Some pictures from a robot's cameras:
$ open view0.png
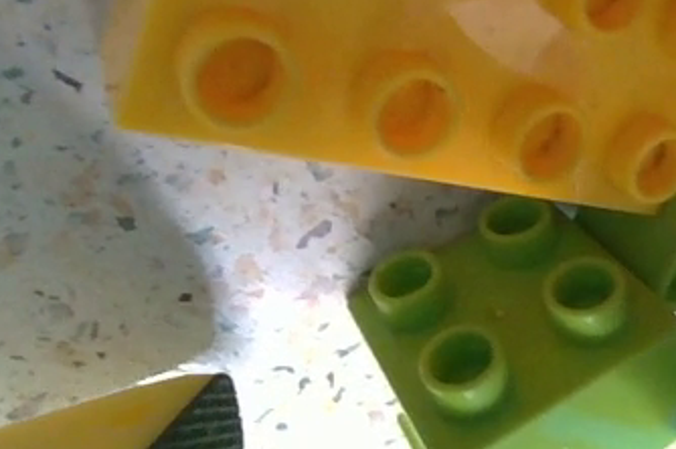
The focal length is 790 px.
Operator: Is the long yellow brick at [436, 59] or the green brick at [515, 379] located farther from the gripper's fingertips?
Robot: long yellow brick
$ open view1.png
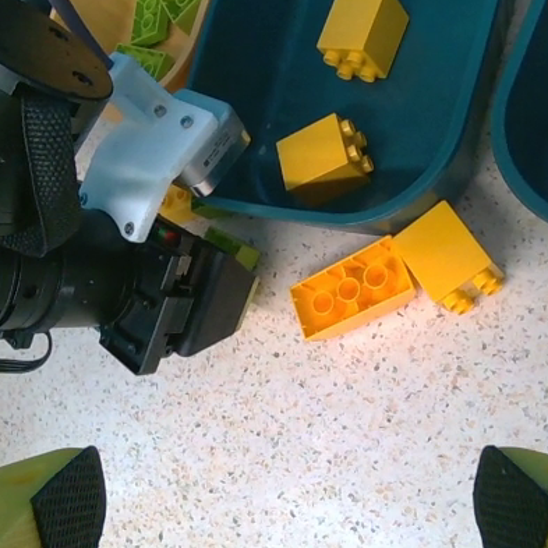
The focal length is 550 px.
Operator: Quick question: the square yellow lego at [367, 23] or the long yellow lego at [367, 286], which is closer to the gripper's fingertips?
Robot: long yellow lego
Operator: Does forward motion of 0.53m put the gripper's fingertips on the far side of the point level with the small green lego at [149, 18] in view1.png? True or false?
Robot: True.
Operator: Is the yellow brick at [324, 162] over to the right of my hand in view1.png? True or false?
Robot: True.
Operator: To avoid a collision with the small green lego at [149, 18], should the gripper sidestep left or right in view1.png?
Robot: right
